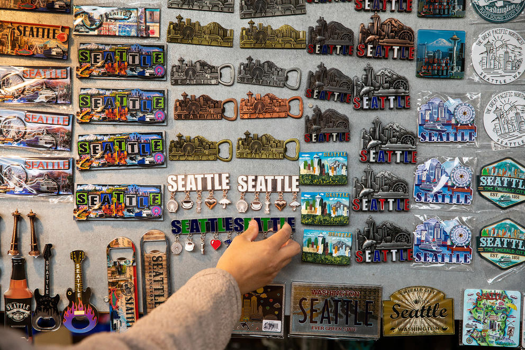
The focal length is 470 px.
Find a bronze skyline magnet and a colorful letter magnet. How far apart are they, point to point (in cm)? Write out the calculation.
Bronze skyline magnet: pixel (199, 33), depth: about 50.4 cm
Colorful letter magnet: pixel (121, 150), depth: about 51.1 cm
Offset in the image plane: about 15.3 cm
Depth offset = 51.1 - 50.4 = 0.7 cm
Distance = sqrt(offset in the image plane^2 + depth offset^2) = sqrt(15.3^2 + 0.7^2) = 15.3 cm
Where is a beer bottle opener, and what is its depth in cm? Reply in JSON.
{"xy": [121, 287], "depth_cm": 51.6}
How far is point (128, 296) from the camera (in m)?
0.515
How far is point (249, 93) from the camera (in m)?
0.507
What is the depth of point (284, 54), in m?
0.505
